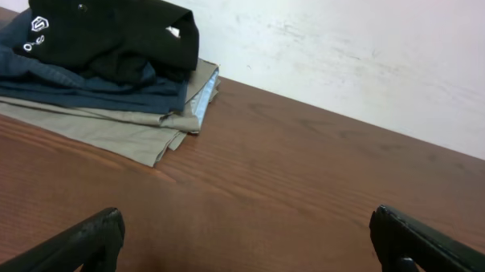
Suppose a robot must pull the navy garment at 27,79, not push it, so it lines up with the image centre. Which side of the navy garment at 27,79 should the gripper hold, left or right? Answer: right
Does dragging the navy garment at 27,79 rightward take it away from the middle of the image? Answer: no
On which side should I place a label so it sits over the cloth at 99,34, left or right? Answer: left
